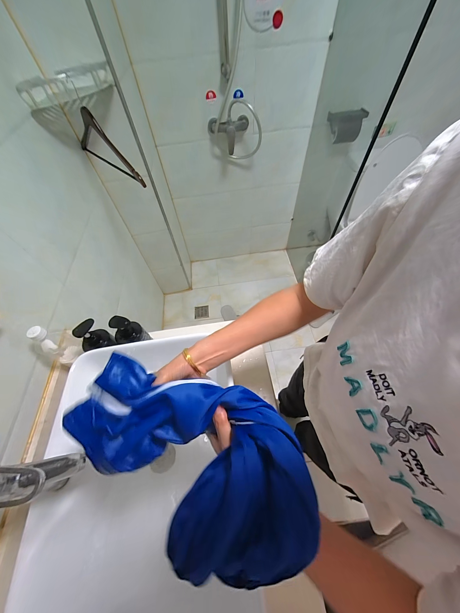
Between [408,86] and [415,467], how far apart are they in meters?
1.624

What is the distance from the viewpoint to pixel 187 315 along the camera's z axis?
160.7 centimetres

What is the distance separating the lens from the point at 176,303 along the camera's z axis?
164.0 cm

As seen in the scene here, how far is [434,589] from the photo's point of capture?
0.649 ft

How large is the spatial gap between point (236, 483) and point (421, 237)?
276mm

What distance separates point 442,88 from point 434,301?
1.557m

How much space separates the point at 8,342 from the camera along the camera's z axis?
475 mm

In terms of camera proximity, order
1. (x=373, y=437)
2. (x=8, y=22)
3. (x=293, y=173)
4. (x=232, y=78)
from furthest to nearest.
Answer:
1. (x=293, y=173)
2. (x=232, y=78)
3. (x=8, y=22)
4. (x=373, y=437)

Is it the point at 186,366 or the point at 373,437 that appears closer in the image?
the point at 373,437

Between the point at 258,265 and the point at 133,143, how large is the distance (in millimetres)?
1180

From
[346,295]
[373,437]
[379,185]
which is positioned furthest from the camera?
[379,185]

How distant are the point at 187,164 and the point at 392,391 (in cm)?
144.6

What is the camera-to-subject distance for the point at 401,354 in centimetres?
19.2

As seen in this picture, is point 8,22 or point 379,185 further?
point 379,185

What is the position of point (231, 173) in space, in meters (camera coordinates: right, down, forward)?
(0.008, -0.835, 1.344)

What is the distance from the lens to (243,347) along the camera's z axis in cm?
36.1

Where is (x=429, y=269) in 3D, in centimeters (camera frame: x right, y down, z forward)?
(15.9, -2.9, 17.1)

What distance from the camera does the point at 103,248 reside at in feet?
3.497

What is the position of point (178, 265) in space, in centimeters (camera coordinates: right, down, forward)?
(-36.3, -28.4, 150.2)

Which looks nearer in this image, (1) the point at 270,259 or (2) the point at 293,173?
(2) the point at 293,173

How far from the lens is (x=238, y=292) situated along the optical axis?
1729 mm

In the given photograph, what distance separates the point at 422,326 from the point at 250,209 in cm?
153.8

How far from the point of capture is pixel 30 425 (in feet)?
1.642
